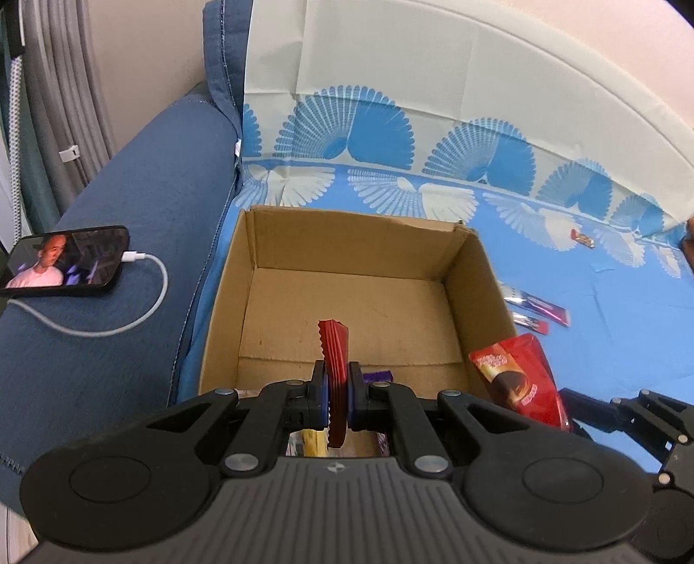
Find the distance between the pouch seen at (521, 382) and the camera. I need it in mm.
about 177 mm
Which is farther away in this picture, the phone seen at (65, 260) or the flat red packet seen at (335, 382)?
the phone
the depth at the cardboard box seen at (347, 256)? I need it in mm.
about 414 mm
